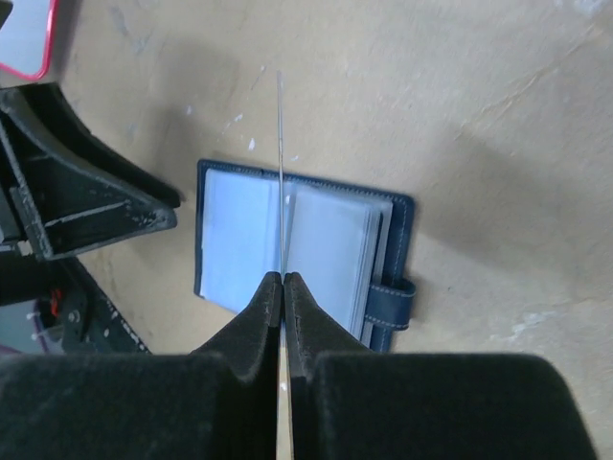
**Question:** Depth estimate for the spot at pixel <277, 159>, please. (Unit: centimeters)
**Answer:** about 26.2cm

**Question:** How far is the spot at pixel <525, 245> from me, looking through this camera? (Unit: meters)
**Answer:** about 0.182m

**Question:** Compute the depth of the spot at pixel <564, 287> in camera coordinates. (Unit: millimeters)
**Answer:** about 175mm

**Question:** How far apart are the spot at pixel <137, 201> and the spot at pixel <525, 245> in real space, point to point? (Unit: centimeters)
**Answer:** about 22.2cm

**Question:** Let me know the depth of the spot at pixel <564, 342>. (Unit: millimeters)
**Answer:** about 177mm

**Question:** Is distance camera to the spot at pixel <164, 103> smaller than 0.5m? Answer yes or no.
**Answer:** yes

